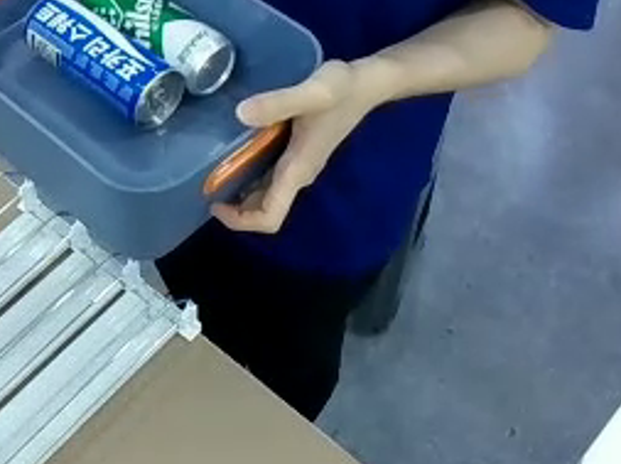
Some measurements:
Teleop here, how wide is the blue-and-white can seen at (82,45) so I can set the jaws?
50 mm

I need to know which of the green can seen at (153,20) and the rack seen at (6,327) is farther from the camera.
the rack

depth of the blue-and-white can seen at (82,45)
636 mm

